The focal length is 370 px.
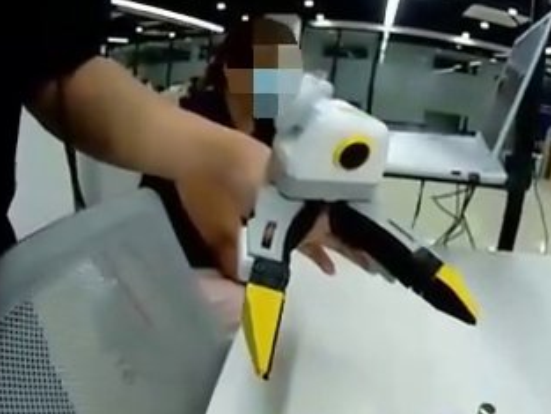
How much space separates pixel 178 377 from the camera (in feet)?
0.947

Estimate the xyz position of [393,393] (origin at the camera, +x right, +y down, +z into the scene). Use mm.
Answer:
(95, 161, 280)

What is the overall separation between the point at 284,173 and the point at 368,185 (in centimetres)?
6.5

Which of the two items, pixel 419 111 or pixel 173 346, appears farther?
pixel 419 111

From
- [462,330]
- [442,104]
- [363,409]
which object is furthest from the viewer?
[442,104]

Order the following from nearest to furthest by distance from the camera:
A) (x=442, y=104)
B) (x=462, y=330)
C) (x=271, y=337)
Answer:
(x=271, y=337) → (x=462, y=330) → (x=442, y=104)

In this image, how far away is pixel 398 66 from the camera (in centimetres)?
525.0

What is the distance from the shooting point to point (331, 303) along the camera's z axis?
43.1 cm

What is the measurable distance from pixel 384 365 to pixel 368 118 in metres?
0.226

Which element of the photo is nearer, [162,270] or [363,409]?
[363,409]

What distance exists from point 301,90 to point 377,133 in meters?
0.059

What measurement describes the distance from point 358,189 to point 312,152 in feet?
0.166

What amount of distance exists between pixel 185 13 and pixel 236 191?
639.5 centimetres

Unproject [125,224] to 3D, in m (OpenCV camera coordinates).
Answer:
(-0.129, 0.010, 0.300)

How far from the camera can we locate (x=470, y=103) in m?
4.895

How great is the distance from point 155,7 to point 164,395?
21.375 ft

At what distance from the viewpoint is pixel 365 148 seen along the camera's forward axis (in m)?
0.244

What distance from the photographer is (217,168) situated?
0.321 metres

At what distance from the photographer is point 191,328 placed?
0.328 m

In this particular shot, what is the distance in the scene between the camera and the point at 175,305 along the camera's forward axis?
32.0 cm

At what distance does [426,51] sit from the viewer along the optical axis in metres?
5.050

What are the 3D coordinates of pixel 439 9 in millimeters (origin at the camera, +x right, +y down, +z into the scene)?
(2182, -3132, 4762)

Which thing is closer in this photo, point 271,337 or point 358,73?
point 271,337
